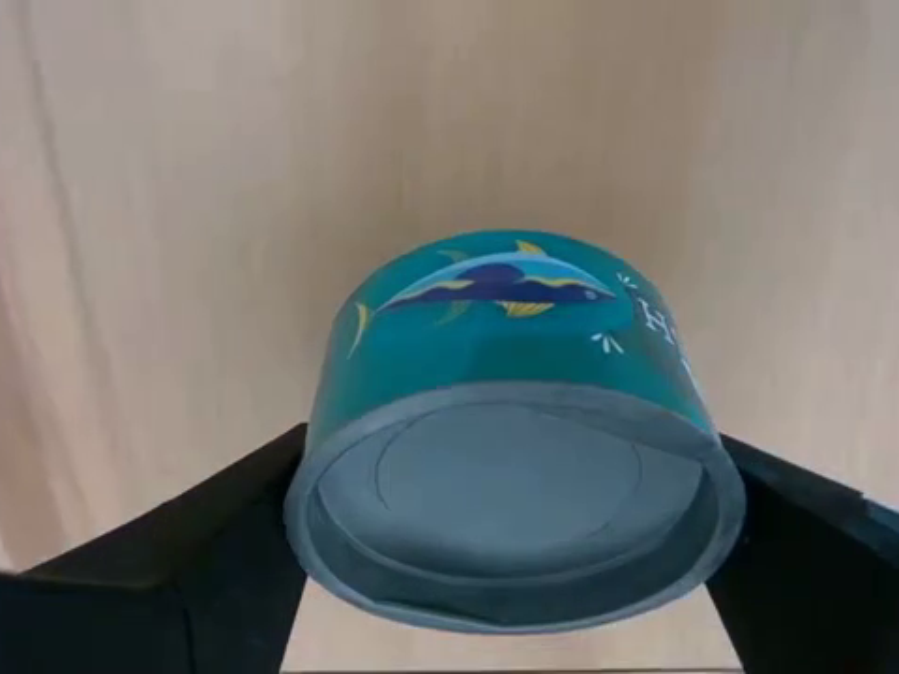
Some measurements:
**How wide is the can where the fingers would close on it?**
I'd put it at 5.2 cm.

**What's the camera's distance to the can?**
It's about 9.6 cm away.

